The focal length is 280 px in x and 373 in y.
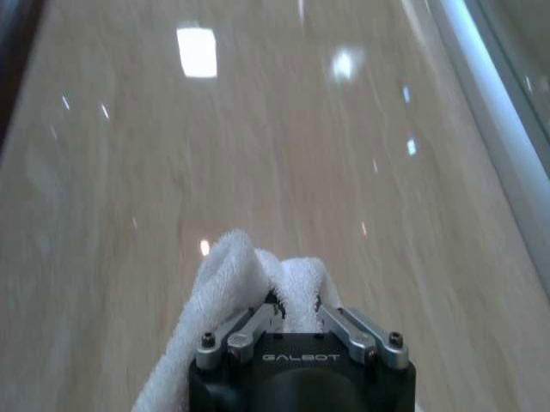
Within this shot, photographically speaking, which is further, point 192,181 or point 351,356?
point 192,181

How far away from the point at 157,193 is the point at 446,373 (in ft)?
0.97

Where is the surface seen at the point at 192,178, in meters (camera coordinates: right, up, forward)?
(-0.084, 0.023, 0.276)

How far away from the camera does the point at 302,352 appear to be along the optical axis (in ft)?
0.46

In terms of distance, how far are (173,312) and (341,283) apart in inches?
5.96

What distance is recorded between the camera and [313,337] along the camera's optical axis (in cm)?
15.2

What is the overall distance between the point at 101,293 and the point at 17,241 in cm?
8.0

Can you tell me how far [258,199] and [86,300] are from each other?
6.33 inches

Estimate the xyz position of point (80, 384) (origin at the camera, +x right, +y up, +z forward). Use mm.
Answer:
(-149, -100, 210)

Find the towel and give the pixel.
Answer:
(229, 266)

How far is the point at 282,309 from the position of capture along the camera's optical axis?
0.615 ft

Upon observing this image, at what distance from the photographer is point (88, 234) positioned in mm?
246

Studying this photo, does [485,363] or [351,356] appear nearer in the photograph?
[351,356]

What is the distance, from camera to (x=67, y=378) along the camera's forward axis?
210 mm

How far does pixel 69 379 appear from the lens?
210 millimetres

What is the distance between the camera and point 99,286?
0.23 metres

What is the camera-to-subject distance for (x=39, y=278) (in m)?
0.23
